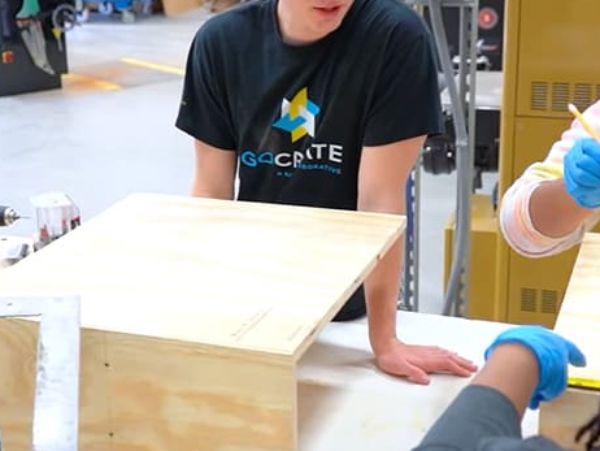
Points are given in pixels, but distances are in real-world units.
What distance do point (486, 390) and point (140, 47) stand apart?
6935 mm

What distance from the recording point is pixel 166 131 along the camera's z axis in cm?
518

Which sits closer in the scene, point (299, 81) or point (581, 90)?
point (299, 81)

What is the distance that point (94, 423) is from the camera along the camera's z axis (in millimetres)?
1136

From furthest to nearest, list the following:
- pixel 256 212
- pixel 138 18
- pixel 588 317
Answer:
pixel 138 18, pixel 256 212, pixel 588 317

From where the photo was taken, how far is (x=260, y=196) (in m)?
1.74

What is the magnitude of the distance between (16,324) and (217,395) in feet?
0.85

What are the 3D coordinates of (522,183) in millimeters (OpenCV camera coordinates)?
(336, -63, 1454)

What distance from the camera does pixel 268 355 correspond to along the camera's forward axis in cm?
101

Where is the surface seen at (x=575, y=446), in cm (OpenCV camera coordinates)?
(25, 20, 89)

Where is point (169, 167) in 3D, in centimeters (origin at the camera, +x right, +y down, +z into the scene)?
(-62, -28, 465)

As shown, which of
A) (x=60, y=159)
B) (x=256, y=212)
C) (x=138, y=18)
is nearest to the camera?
(x=256, y=212)

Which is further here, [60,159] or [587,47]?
[60,159]

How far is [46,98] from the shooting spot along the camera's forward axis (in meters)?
5.86

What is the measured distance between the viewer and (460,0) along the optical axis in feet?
8.40

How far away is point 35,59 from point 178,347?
519 centimetres

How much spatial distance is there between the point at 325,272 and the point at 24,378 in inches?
15.0

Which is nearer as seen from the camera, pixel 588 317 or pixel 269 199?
pixel 588 317

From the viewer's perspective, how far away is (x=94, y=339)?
3.60 ft

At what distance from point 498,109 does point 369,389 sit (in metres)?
1.71

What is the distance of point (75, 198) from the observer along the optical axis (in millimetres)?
4171

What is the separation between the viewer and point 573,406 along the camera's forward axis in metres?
1.06

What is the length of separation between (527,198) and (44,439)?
2.52 feet
